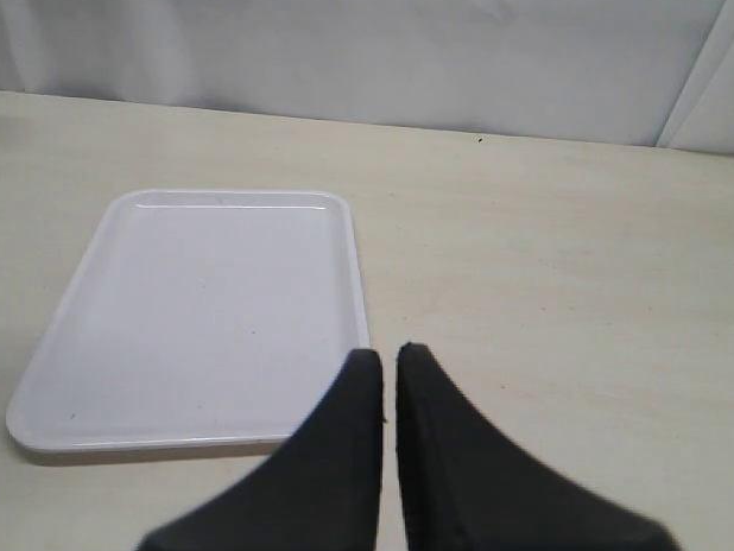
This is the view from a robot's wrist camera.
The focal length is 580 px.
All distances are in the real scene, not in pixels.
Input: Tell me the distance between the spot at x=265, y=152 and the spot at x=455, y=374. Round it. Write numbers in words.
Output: thirteen inches
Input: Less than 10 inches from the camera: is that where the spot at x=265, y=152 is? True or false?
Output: false
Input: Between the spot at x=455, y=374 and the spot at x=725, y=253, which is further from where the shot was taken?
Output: the spot at x=725, y=253
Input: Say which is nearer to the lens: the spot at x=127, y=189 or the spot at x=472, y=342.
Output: the spot at x=472, y=342
